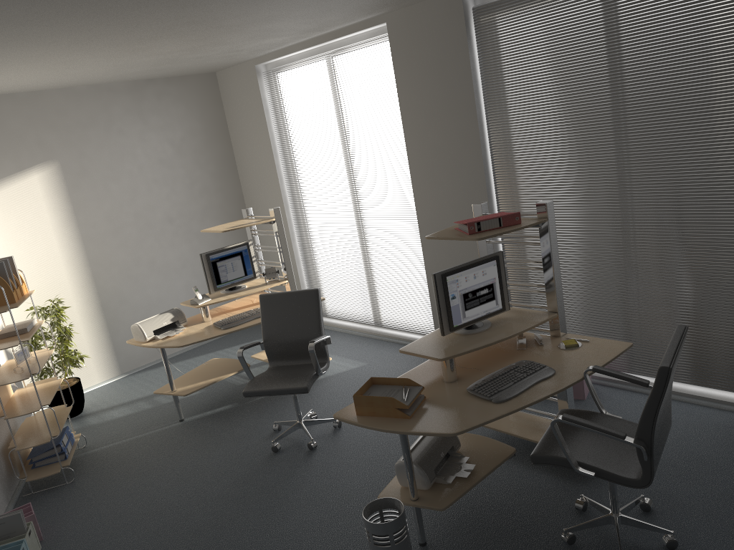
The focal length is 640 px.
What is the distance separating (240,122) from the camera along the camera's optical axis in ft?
23.7

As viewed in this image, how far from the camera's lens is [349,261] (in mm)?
6648

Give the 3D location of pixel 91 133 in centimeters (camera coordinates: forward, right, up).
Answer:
(642, -278, 143)

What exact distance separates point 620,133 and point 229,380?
4.08 metres

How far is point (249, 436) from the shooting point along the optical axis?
493cm

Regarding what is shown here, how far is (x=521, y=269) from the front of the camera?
508 centimetres

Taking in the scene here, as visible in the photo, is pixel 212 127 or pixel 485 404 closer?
pixel 485 404

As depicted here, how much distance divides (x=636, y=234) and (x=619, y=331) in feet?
2.45

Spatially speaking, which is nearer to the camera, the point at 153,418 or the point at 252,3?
the point at 252,3

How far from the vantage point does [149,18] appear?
12.3 feet

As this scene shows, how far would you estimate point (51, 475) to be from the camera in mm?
4603

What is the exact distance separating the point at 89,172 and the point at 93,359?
1927 mm

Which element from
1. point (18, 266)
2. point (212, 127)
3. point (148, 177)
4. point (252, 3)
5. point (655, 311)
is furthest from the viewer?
point (212, 127)

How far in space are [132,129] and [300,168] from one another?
180 cm

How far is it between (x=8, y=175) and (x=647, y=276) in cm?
559

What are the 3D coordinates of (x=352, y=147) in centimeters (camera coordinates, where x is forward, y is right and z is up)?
(610, -14, 122)

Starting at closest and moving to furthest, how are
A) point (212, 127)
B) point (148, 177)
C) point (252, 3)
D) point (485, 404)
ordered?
point (485, 404), point (252, 3), point (148, 177), point (212, 127)

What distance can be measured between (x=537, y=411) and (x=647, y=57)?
92.2 inches

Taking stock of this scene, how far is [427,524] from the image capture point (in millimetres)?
3524

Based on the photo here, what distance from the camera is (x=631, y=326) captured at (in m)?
4.52

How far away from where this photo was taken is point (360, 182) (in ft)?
20.2

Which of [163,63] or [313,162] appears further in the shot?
[313,162]

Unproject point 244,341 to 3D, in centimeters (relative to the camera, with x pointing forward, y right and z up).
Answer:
(722, -140, -76)
